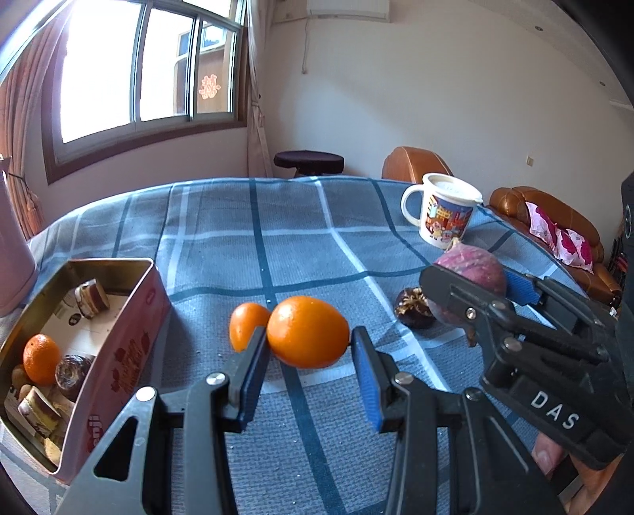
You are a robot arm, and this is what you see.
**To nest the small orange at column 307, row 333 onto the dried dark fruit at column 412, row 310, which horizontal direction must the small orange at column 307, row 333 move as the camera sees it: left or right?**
right

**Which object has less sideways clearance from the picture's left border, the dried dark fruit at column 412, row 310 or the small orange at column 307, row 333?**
the small orange

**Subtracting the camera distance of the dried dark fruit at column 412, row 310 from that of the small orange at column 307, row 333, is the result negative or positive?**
negative

